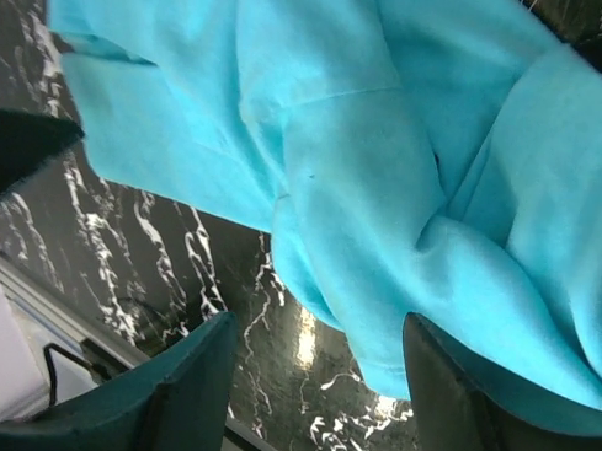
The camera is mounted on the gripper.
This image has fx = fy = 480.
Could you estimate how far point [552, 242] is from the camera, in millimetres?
It's roughly 151 millimetres from the lens.
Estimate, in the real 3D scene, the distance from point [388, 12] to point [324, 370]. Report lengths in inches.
It's about 8.8 inches.
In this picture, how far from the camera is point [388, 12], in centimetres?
Maybe 17.8 centimetres.
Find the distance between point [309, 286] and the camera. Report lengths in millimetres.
234 millimetres or so.
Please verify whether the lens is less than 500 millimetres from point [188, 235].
Yep
